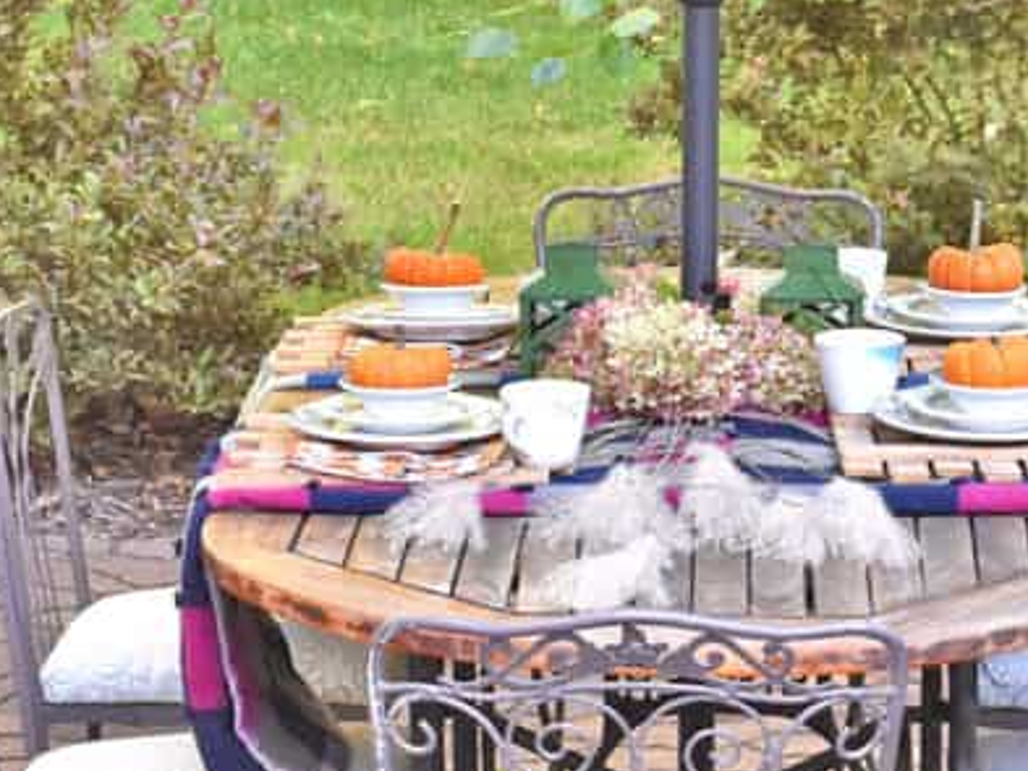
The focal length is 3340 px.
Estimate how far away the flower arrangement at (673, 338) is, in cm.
373.8
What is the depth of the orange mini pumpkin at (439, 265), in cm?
421.5
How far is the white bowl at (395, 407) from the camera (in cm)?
366.4
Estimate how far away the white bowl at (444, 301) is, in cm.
421.1
